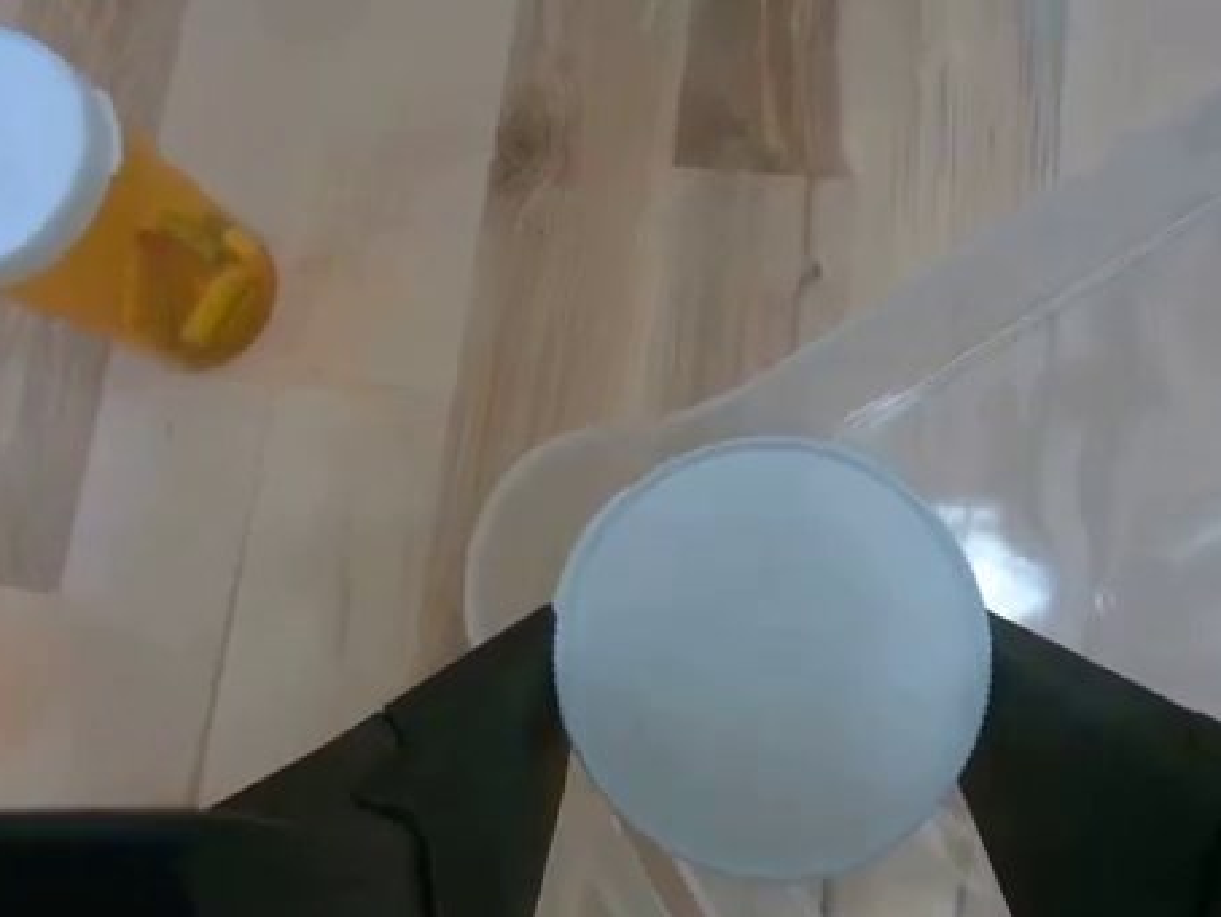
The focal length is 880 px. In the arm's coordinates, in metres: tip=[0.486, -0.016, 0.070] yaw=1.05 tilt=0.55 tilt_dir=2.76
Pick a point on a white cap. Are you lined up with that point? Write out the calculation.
White cap: pixel (770, 646)
Spot straight below the gripper: (760, 633)
Gap right in the picture ≈ 0.000 m
Gap up in the picture ≈ -0.002 m
Picture right, in the arm's axes = (cos(yaw), sin(yaw)) = (cos(1.05), sin(1.05)) = (0.498, 0.867)
Picture up, in the arm's axes = (-sin(yaw), cos(yaw)) = (-0.867, 0.498)
Move = gap right × picture right + gap up × picture up = 0.000 × (0.498, 0.867) + (-0.002) × (-0.867, 0.498) = (0.002, -0.001) m
Goal = tip + move = (0.486, -0.016) + (0.002, -0.001) = (0.488, -0.017) m
Distance to move = √(0.002² + (-0.001)²) = 0.002 m
Lined up (within 0.02 m)? 0.002 < 0.02, so yes
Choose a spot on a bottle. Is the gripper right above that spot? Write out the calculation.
Bottle: pixel (12, 197)
Spot straight below the gripper: (760, 633)
Gap right in the picture ≈ -0.124 m
Gap up in the picture ≈ 0.071 m
Picture right, in the arm's axes = (cos(yaw), sin(yaw)) = (cos(1.05), sin(1.05)) = (0.498, 0.867)
Picture up, in the arm's axes = (-sin(yaw), cos(yaw)) = (-0.867, 0.498)
Move = gap right × picture right + gap up × picture up = -0.124 × (0.498, 0.867) + 0.071 × (-0.867, 0.498) = (-0.123, -0.072) m
Goal = tip + move = (0.486, -0.016) + (-0.123, -0.072) = (0.363, -0.088) m
Distance to move = √((-0.123)² + (-0.072)²) = 0.143 m
Lined up (within 0.02 m)? 0.143 ≥ 0.02, so no
